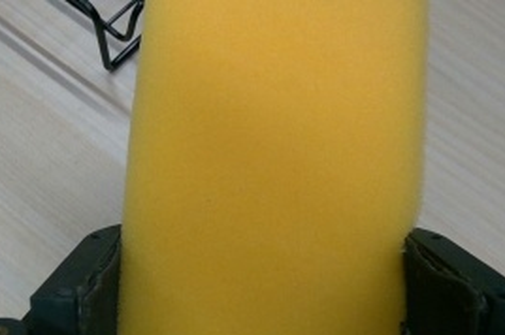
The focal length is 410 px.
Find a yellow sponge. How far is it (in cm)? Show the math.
Position in the image: (276, 164)
Opposite edges: (126, 200), (414, 208)
Apparent span = sqrt((414 - 126)^2 + (208 - 200)^2) = 288 px
True span ≈ 6.6 cm
Distance = focal length * true span / apparent span = 410 * 6.6 / 288 = 9.4 cm
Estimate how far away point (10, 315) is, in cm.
18.1
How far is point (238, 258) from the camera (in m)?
0.092
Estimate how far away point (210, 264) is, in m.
0.092
